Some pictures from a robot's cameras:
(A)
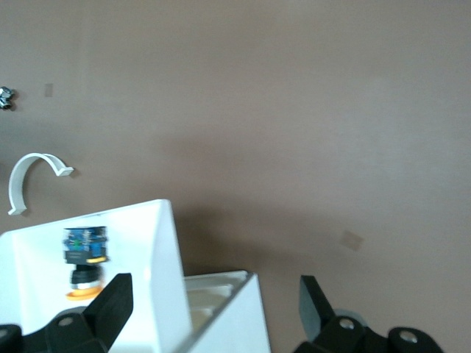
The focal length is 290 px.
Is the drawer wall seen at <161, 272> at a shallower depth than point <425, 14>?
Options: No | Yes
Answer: Yes
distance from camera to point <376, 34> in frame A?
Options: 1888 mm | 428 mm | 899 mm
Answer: 428 mm
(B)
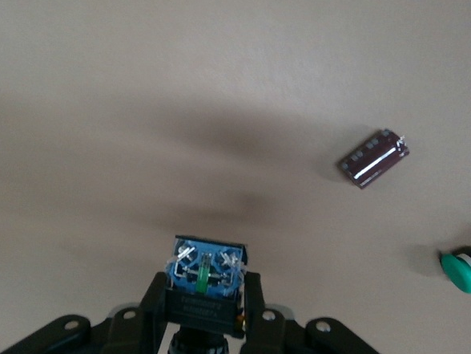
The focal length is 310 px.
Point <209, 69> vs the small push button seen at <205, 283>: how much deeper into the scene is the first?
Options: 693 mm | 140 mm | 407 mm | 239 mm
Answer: 140 mm
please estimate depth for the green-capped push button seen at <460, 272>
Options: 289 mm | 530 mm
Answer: 289 mm
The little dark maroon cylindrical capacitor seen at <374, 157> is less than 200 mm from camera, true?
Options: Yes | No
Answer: No
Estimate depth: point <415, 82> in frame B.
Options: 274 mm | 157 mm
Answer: 274 mm
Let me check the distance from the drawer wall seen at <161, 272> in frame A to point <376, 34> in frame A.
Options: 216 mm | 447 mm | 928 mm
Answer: 447 mm
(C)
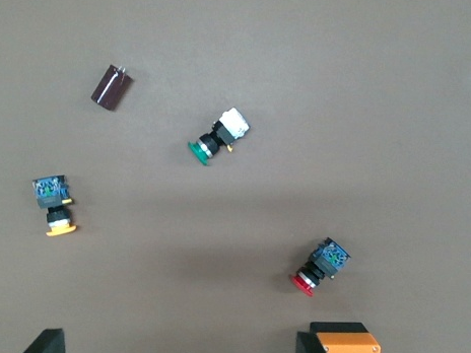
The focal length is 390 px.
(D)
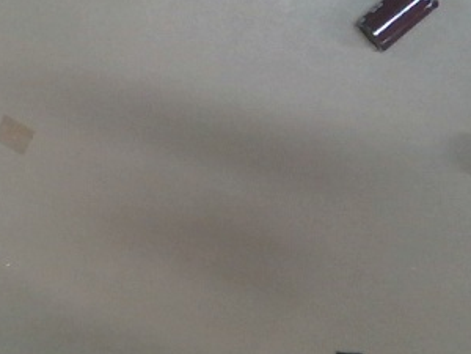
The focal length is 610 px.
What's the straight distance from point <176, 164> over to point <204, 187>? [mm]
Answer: 30 mm
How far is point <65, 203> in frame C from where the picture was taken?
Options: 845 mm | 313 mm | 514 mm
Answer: 514 mm
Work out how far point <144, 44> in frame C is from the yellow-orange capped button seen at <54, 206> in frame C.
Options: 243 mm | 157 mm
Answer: 243 mm
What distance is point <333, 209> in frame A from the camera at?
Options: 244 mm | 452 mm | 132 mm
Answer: 452 mm
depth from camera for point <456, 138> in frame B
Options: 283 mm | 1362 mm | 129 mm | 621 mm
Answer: 283 mm
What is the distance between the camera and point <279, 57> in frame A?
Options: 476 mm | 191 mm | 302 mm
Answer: 476 mm
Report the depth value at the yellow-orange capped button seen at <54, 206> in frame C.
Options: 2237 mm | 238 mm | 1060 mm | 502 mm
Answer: 502 mm
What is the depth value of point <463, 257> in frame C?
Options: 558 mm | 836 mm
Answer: 558 mm
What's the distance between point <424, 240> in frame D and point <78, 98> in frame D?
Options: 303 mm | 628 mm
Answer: 303 mm
